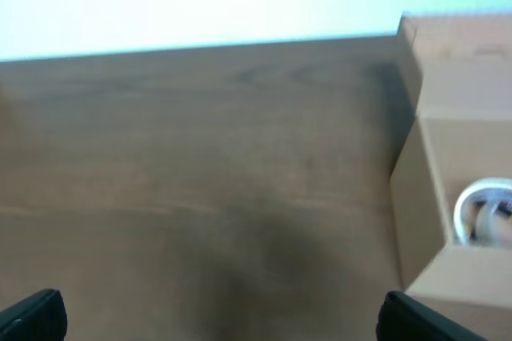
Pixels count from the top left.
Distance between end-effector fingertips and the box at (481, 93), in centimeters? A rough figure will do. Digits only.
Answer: 36
